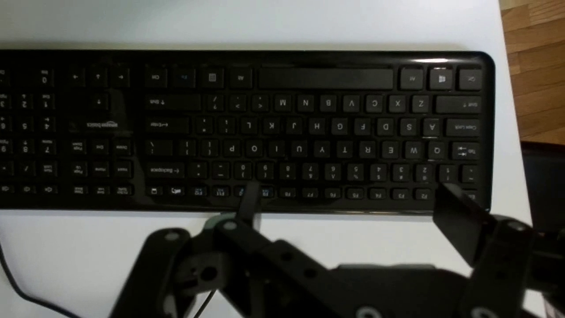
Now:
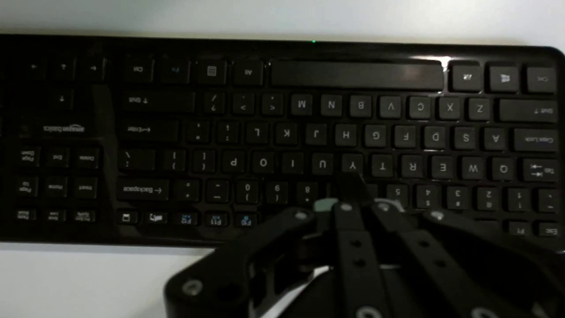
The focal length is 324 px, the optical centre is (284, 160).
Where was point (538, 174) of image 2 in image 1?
[463, 154]
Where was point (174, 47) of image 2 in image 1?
[182, 57]
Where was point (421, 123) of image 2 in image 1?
[375, 116]
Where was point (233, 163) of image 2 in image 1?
[231, 149]
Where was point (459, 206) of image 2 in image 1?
[402, 179]
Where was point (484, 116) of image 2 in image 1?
[424, 110]
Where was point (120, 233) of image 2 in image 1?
[151, 203]
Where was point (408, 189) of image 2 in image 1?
[364, 167]
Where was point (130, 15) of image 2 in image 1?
[145, 30]
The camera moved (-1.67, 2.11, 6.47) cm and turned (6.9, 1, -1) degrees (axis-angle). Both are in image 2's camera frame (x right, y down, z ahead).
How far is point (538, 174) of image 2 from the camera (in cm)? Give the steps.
Match in image 1: (463, 154)
Lens distortion: small
Without the rotation = (463, 154) rotated by (-6.9, -1, 1) degrees = (456, 196)
Shift in x = 456 - 538 = -82 px
Pixels from centre = 456 - 284 = 172 px
Depth = (focal length * move right - pixels from centre * move ahead) / shift = (324 * (-1.67) - 172 * 6.47) / (-82) = (-541.08 - 1112.84) / (-82) = -1653.92 / (-82) = 20.2 cm
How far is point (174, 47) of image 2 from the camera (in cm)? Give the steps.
Match in image 1: (182, 57)
Lens distortion: small
Without the rotation = (182, 57) rotated by (-6.9, -1, 1) degrees = (180, 96)
Shift in y = 96 - 47 = 49 px
Pixels from centre = 96 - 160 = -64 px
Depth = (focal length * move down - pixels from centre * move ahead) / shift = (324 * 2.11 - (-64) * 6.47) / 49 = (683.64 - (-414.08)) / 49 = 1097.72 / 49 = 22.4 cm
